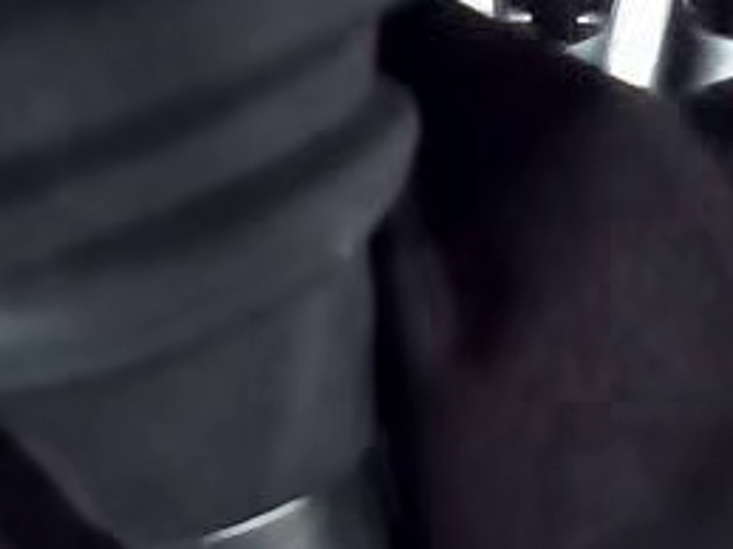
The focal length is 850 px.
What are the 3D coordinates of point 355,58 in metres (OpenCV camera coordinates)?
(-0.001, -0.014, 0.060)

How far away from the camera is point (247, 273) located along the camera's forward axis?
0.059 m

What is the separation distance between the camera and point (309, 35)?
56 millimetres

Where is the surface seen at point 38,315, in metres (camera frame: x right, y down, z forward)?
(-0.022, 0.003, 0.059)

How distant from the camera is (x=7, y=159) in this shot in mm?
53

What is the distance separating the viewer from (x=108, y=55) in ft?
0.168

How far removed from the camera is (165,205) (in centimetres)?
5.7

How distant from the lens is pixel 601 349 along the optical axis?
2.46 inches

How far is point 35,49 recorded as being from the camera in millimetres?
50

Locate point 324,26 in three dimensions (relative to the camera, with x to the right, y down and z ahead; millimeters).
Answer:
(-3, -15, 56)

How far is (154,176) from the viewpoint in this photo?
0.183ft

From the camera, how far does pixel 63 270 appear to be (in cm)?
5.8
